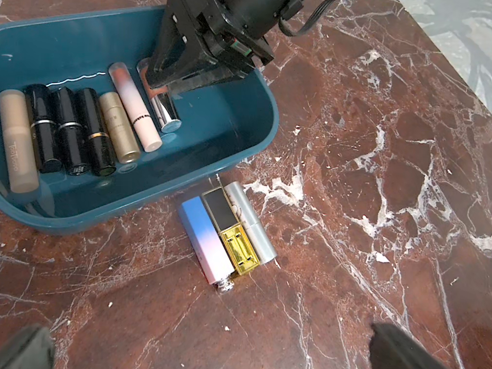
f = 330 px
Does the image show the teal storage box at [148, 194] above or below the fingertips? above
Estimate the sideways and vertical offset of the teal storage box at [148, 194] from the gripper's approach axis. left 42 mm / down 40 mm
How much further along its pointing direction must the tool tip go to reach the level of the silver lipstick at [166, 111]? about 246 mm
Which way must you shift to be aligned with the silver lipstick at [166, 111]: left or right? left
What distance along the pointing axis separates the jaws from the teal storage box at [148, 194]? about 135 mm
